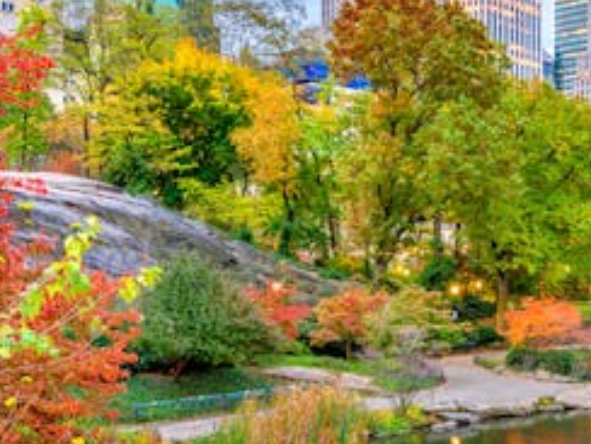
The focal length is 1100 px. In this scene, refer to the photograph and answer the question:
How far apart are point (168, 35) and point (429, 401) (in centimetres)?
3348

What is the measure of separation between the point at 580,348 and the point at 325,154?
429 inches

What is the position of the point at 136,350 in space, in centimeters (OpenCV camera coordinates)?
(-298, 265, 2406)

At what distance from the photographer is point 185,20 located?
229 feet

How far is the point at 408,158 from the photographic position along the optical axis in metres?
33.2

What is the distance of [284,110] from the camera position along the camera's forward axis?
1546 inches

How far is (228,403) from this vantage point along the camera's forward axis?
904 inches

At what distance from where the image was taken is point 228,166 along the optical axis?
40745 millimetres

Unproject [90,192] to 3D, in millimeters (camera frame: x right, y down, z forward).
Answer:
(-4972, -690, 31780)

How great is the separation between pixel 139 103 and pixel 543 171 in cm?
1312

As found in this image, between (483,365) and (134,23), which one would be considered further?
(134,23)

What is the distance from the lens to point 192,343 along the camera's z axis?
24039 millimetres

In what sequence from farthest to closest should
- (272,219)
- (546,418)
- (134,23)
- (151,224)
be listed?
(134,23) > (272,219) > (151,224) > (546,418)

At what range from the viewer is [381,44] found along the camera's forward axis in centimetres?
3352

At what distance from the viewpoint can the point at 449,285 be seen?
3714 centimetres

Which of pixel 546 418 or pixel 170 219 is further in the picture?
pixel 170 219

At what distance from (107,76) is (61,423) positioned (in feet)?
124

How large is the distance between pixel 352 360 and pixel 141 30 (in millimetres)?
27508

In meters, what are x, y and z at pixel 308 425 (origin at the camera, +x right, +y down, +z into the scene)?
(0.30, 3.64, 20.22)

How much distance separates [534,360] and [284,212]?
11484 millimetres

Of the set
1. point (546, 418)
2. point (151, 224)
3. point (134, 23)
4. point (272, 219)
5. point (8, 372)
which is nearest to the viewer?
point (8, 372)

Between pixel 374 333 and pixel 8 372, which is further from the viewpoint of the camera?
pixel 374 333

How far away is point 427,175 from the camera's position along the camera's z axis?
3211 cm
